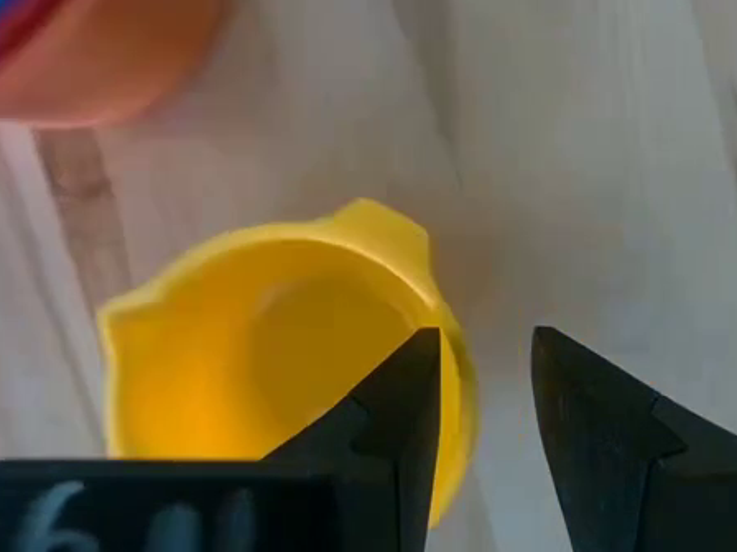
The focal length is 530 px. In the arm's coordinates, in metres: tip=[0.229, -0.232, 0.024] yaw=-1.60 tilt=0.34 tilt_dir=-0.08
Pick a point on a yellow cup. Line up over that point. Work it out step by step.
Yellow cup: at (247, 339)
Going straight down, the gripper lands at: (478, 330)
Gap right in the picture ≈ -0.061 m
Gap up in the picture ≈ -0.002 m
Picture right, in the arm's axes = (cos(yaw), sin(yaw)) = (cos(-1.60), sin(-1.60)) = (-0.029, -1.000)
Picture up, in the arm's axes = (-sin(yaw), cos(yaw)) = (1.000, -0.029)
Move = gap right · picture right + gap up · picture up = -0.061 · (-0.029, -1.000) + (-0.002) · (1.000, -0.029) = (0.000, 0.061) m
Goal = tip + move = (0.229, -0.232) + (0.000, 0.061) = (0.229, -0.171) m
Distance to move = √(0.000² + 0.061²) = 0.061 m
Lined up already (within 0.02 m)? 0.061 ≥ 0.02, so no
